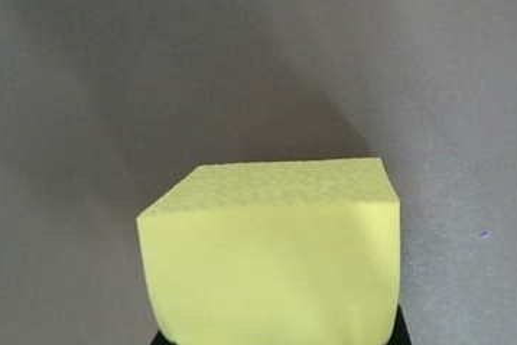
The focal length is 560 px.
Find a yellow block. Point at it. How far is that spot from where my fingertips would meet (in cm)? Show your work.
Where the fingertips would meet: at (286, 331), depth ≈ 16.4 cm
Yellow block: at (272, 259), depth ≈ 12.4 cm
Forward = object depth − fingertip depth = 12.4 − 16.4 = -4.0 cm
Right of the fingertips ≈ 0.0 cm
Down from the fingertips ≈ -3.1 cm
Distance = √(forward² + right² + down²) = √((-4.0)² + 0.0² + (-3.1)²) = 5.1 cm
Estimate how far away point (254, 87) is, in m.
0.193
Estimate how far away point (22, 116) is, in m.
0.193
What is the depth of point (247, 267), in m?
0.125
